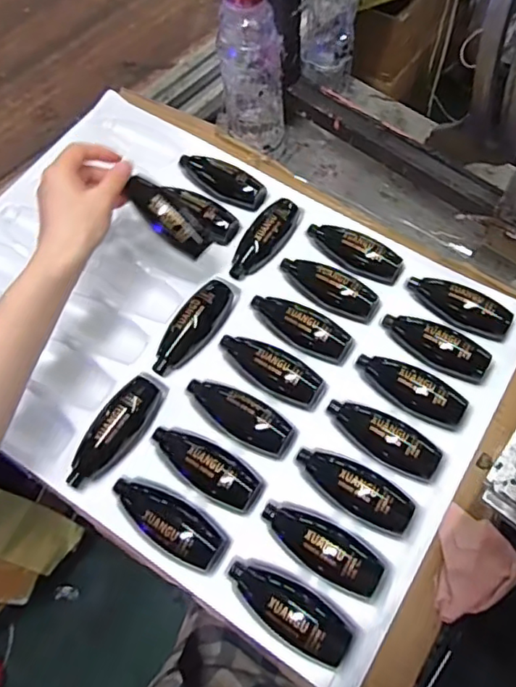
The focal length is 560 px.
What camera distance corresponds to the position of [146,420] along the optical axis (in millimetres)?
515

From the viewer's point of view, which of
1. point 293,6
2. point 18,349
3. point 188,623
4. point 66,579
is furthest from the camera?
point 66,579

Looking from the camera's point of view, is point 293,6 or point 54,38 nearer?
point 293,6

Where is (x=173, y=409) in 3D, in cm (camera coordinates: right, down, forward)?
(-7.4, 5.8, 51.9)

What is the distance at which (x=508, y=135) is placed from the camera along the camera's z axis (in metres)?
0.54

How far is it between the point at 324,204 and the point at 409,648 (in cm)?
42.7

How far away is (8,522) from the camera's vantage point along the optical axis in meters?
1.03

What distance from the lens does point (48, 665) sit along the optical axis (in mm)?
1272

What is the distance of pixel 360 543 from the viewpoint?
455mm

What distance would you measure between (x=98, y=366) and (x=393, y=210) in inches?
13.95

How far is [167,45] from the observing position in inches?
32.32

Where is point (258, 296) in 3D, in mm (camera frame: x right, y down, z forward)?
(1, -46, 545)

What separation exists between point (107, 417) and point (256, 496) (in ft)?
0.47

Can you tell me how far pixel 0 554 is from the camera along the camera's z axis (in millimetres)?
1058

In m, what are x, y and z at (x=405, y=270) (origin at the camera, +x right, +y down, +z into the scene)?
(0.150, -0.074, 0.556)

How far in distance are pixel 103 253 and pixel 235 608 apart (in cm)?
35.1

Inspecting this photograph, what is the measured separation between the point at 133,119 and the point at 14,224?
0.600 ft

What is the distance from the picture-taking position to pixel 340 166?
2.136ft

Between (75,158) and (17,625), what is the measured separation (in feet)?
3.88

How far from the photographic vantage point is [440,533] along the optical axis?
46.1 cm

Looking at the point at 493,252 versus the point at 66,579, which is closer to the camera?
the point at 493,252

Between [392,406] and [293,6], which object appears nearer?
[392,406]

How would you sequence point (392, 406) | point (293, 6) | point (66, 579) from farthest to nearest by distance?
point (66, 579) > point (293, 6) > point (392, 406)
